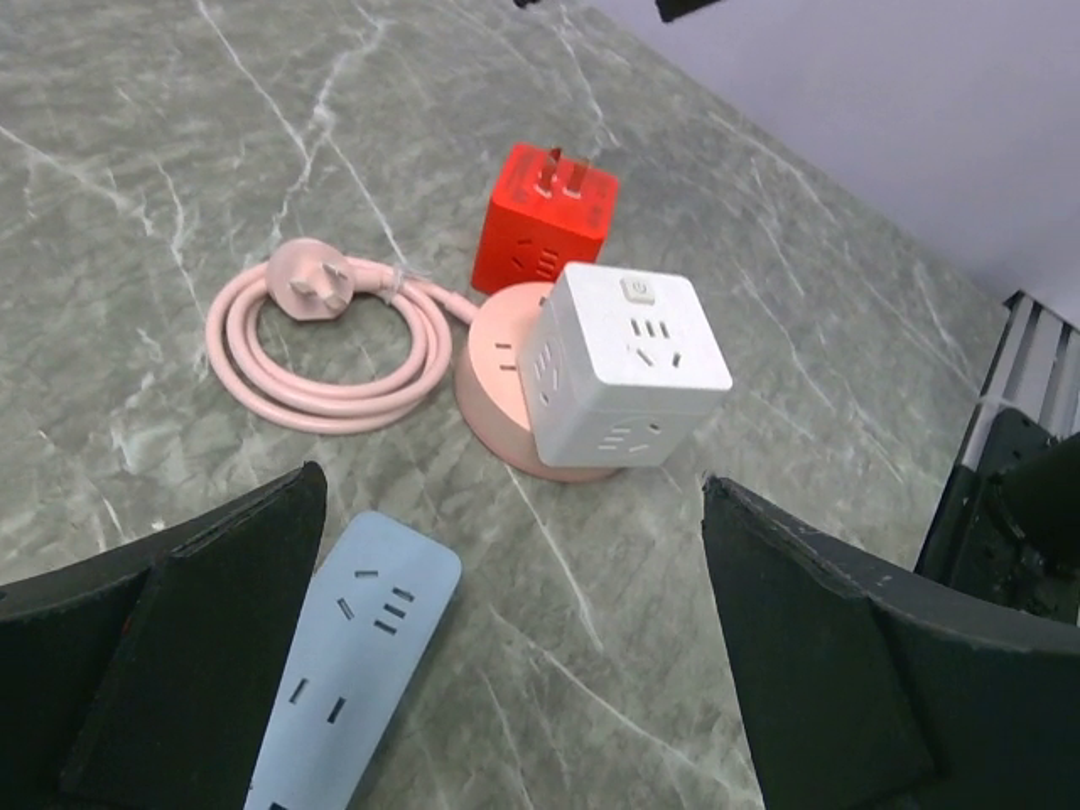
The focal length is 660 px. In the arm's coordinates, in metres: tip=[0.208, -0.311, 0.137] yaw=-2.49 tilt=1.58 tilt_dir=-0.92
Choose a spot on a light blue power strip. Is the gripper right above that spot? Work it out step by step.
Light blue power strip: at (380, 591)
Where the gripper would land: (428, 635)
Offset right in the picture ~ -0.018 m
Offset up in the picture ~ 0.013 m
Picture right, in the arm's axes = (cos(yaw), sin(yaw)) = (cos(-2.49), sin(-2.49)) = (-0.795, -0.606)
Picture up, in the arm's axes = (-sin(yaw), cos(yaw)) = (0.606, -0.795)
Move = offset right * picture right + offset up * picture up = -0.018 * (-0.795, -0.606) + 0.013 * (0.606, -0.795) = (0.022, 0.001) m
New position = tip + move = (0.208, -0.311) + (0.022, 0.001) = (0.230, -0.310) m
Length of the move = sqrt(0.022**2 + 0.001**2) = 0.022 m
Lined up (within 0.02 m)? 0.022 >= 0.02, so no
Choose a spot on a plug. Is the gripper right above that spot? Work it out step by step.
Plug: at (552, 203)
Where the gripper would land: (428, 635)
Offset right in the picture ~ 0.029 m
Offset up in the picture ~ 0.204 m
Picture right, in the arm's axes = (cos(yaw), sin(yaw)) = (cos(-2.49), sin(-2.49)) = (-0.795, -0.606)
Picture up, in the arm's axes = (-sin(yaw), cos(yaw)) = (0.606, -0.795)
Move = offset right * picture right + offset up * picture up = 0.029 * (-0.795, -0.606) + 0.204 * (0.606, -0.795) = (0.101, -0.180) m
New position = tip + move = (0.208, -0.311) + (0.101, -0.180) = (0.309, -0.491) m
Length of the move = sqrt(0.101**2 + (-0.180)**2) = 0.206 m
Lined up (within 0.02 m)? 0.206 >= 0.02, so no
